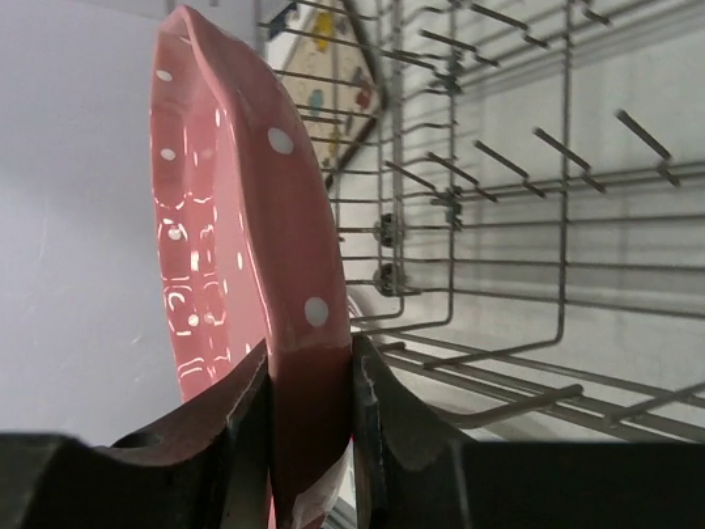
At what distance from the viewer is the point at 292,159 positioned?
4.68 inches

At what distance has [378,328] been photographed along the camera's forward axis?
58.9cm

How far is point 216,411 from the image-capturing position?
0.09 metres

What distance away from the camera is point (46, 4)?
71.9 cm

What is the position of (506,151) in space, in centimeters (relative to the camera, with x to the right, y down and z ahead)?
(12.6, -9.2, 42.7)

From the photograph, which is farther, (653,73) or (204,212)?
(653,73)

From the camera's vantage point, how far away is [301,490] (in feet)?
0.39

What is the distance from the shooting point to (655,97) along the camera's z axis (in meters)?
0.33

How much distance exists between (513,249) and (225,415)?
37.7 centimetres

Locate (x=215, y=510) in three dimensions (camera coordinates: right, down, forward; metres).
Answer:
(-0.018, 0.032, 0.065)

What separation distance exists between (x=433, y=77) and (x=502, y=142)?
0.10 metres

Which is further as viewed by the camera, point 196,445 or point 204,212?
point 204,212

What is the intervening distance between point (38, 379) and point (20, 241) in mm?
196

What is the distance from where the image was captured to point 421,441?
0.07 meters

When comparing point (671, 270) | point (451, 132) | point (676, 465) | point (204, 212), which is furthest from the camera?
point (451, 132)

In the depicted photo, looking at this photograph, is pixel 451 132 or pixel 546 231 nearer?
pixel 546 231

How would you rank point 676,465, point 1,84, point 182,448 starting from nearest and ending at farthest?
1. point 676,465
2. point 182,448
3. point 1,84

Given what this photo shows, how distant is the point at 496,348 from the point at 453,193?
0.14m

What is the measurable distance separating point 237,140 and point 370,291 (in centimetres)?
49.8

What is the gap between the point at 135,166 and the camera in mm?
779

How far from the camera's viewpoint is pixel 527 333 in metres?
0.42

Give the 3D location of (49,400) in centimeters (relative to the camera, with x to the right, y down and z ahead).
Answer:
(-43.7, 19.5, 71.3)

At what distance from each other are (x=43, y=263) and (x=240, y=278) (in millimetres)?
638
